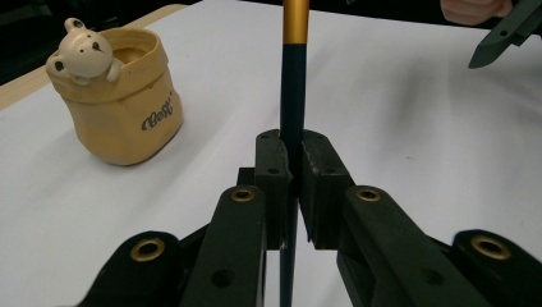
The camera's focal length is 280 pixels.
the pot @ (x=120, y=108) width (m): 0.074
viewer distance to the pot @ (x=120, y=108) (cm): 18.6
